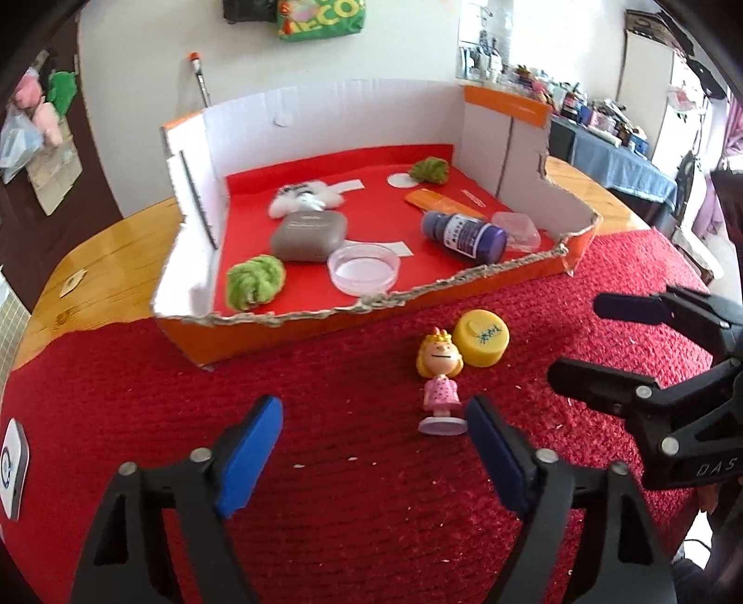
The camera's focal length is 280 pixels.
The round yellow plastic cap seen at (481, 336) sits 138 mm from the camera.
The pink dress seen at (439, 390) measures 14 mm across.
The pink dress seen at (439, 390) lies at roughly 120 mm from the camera.
